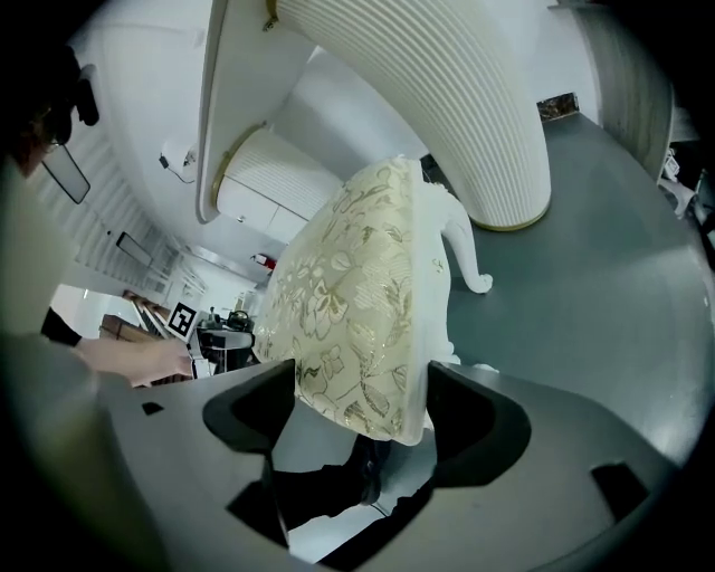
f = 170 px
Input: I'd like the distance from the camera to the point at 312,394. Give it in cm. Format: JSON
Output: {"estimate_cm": 8.4}
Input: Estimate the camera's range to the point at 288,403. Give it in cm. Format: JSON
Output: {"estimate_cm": 7.4}
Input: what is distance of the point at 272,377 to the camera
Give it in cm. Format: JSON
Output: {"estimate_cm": 6.3}
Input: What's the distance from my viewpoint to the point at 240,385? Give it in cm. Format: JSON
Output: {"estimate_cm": 4.9}
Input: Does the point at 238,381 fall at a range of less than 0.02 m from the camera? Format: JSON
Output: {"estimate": false}
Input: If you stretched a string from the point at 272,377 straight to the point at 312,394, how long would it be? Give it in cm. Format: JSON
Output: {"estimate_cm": 3.3}
